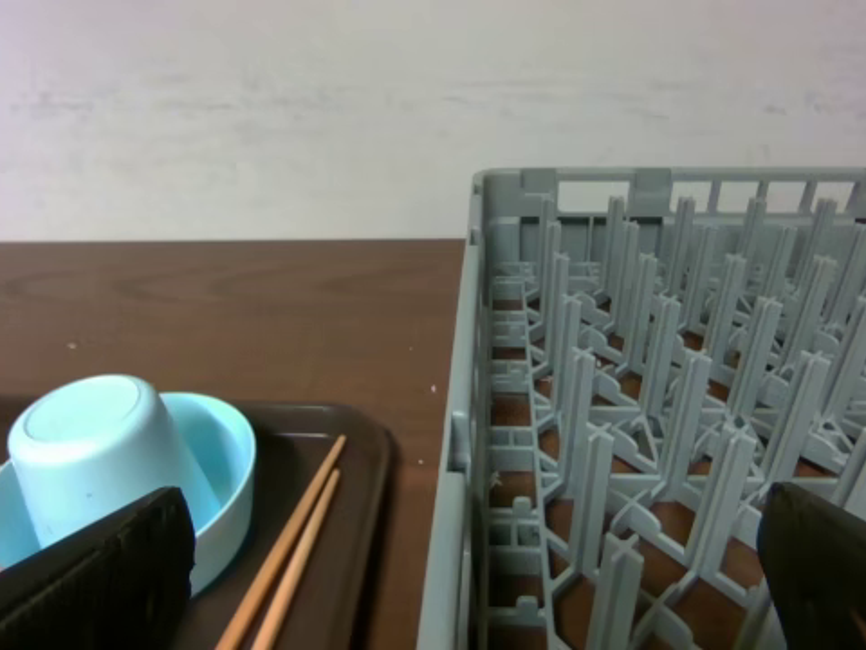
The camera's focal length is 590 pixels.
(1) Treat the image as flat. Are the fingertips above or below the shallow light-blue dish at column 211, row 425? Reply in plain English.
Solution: The fingertips appear below the shallow light-blue dish at column 211, row 425 in the image.
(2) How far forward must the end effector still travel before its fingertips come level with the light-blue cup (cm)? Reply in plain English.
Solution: Along the tool axis, the light-blue cup sits beyond the tool tip by 12.2 centimetres.
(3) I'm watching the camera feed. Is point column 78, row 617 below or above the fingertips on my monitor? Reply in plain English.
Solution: In the image, point column 78, row 617 is below the fingertips.
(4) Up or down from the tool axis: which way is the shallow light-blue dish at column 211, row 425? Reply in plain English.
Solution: For pointing at the shallow light-blue dish at column 211, row 425, the required vertical shift in the gripper's own frame is down.
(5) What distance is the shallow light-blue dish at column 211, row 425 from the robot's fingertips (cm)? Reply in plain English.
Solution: The shallow light-blue dish lies roughly 25.4 centimetres from the fingertips.
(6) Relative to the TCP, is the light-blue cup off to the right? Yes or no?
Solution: No
